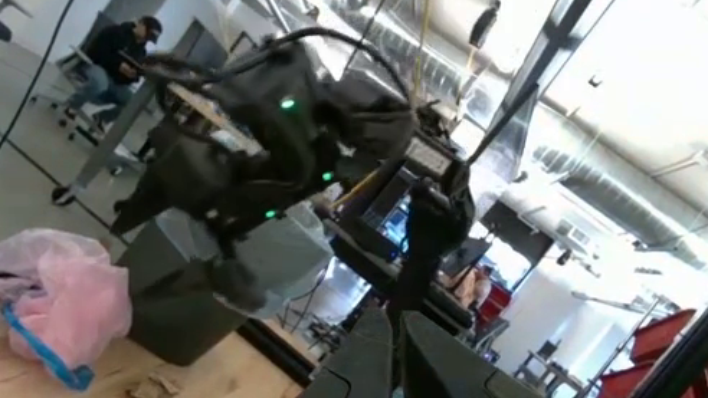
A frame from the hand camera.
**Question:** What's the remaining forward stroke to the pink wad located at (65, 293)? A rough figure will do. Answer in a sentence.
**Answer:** The approach depth from the fingertips to the pink wad located at (65, 293) is about 28 cm.

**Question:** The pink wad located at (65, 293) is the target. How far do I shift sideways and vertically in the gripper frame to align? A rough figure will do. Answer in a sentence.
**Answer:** In the gripper's own frame, pointing the fingers straight at the pink wad located at (65, 293) calls for a shift of 27 cm to the left and 12 cm down.

